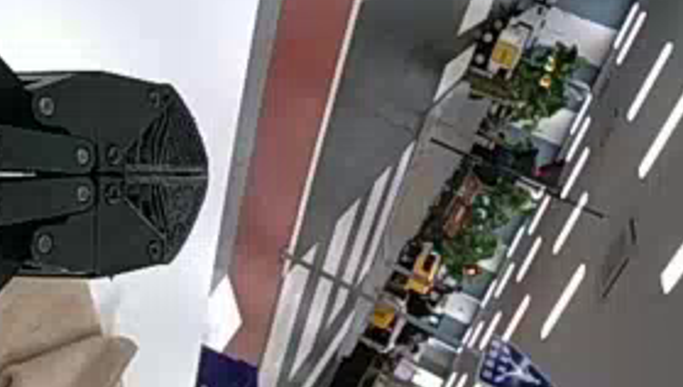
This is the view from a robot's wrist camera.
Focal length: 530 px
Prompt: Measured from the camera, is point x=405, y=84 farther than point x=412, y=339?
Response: No

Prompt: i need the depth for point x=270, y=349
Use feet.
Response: 15.4 feet

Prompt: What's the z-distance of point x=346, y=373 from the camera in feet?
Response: 31.2 feet

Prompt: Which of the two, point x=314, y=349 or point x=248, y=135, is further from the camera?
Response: Point x=314, y=349

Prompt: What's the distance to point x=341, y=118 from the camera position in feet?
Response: 12.2 feet

